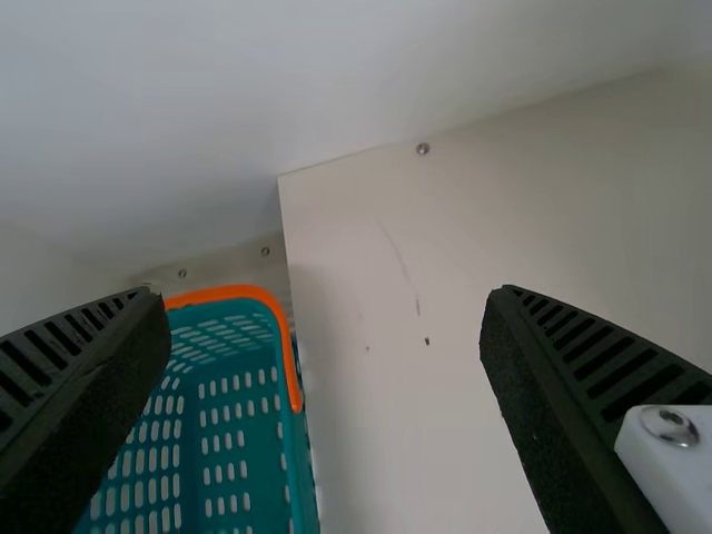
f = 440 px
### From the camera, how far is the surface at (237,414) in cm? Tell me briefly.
Close to 57.7 cm.

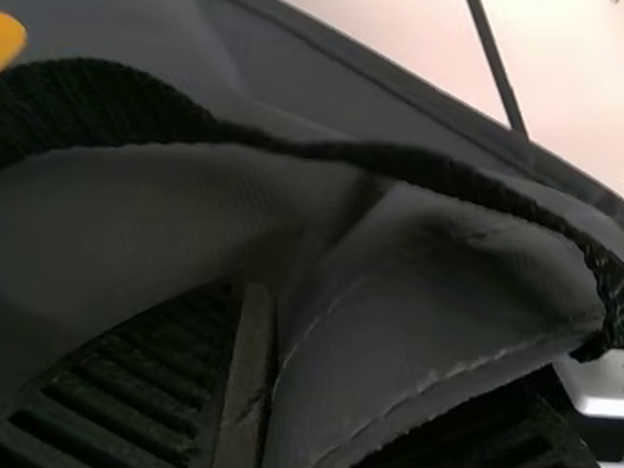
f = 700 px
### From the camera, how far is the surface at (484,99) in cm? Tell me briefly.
Close to 57.0 cm.

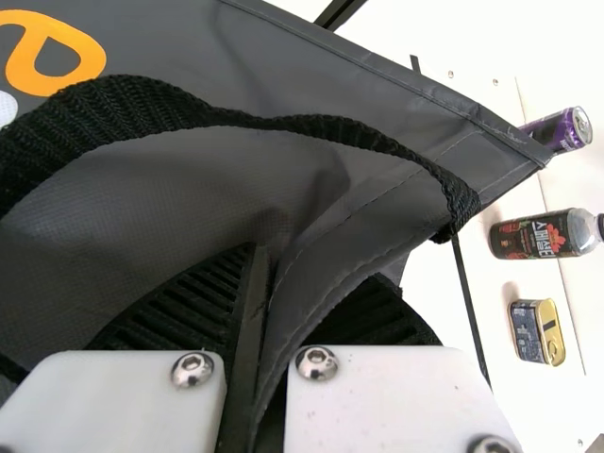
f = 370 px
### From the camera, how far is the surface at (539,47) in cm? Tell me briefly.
Close to 61.9 cm.

